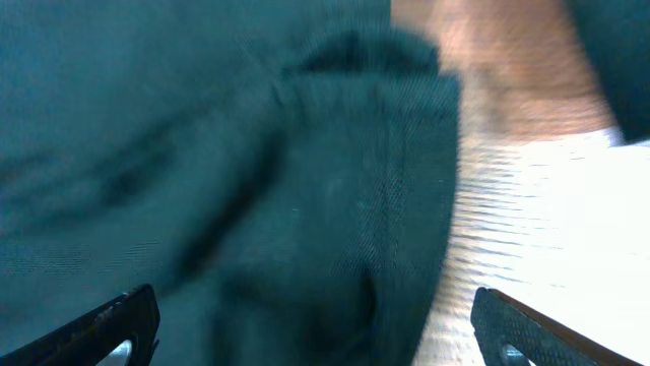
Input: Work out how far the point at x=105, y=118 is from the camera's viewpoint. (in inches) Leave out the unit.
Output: 5.7
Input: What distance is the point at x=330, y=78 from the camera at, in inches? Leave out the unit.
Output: 4.6
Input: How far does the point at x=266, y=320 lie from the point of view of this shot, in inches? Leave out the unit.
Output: 5.0
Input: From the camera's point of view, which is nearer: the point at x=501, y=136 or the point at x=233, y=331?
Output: point at x=501, y=136
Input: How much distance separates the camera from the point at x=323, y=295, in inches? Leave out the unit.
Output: 4.8
